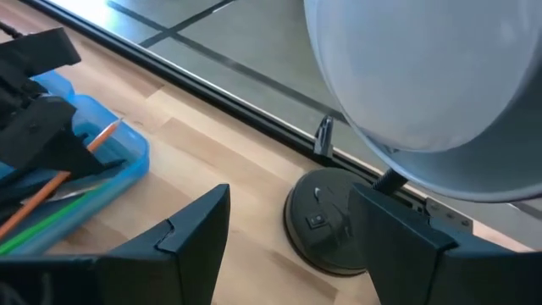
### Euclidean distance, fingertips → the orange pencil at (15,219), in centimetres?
30.0 cm.

